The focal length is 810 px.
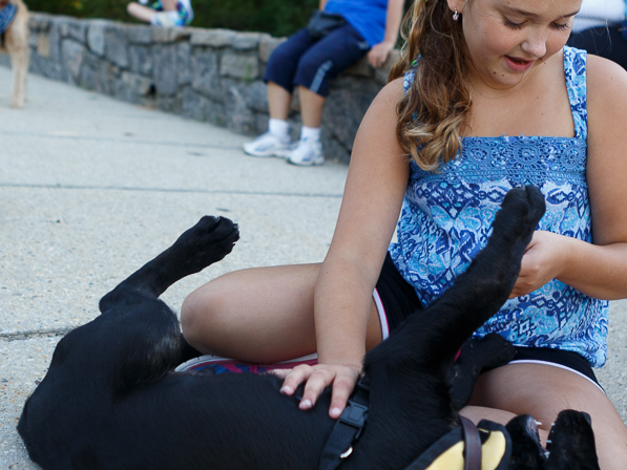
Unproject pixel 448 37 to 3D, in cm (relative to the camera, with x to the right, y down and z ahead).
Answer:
(32, -47, 192)

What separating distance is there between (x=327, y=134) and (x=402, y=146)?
13.3ft

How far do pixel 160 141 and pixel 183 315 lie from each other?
13.7ft

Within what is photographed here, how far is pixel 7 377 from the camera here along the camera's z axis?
2077 mm

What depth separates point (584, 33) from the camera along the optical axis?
3.74 meters

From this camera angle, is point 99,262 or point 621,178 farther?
point 99,262

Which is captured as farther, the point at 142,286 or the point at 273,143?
the point at 273,143

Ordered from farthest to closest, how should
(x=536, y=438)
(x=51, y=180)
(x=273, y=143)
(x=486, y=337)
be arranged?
(x=273, y=143)
(x=51, y=180)
(x=486, y=337)
(x=536, y=438)

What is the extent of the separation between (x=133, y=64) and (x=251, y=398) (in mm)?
7513

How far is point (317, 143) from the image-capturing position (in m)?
5.68

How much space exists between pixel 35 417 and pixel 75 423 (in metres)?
0.13

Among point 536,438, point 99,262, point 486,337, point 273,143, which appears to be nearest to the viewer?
point 536,438

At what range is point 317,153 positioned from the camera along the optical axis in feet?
18.7

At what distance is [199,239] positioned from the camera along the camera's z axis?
2042 mm

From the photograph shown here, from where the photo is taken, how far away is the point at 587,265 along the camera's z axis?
1.77 meters

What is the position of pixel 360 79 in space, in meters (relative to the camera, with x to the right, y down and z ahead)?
(0.32, -1.07, 5.60)

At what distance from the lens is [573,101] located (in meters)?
1.94

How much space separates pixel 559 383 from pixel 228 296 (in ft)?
2.66

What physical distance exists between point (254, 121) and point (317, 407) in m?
5.37

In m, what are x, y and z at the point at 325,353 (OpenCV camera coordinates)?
(0.02, 0.25, 1.74)

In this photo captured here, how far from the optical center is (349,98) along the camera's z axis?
5.67 m

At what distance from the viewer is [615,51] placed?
394 cm

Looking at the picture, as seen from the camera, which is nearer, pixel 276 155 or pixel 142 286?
pixel 142 286
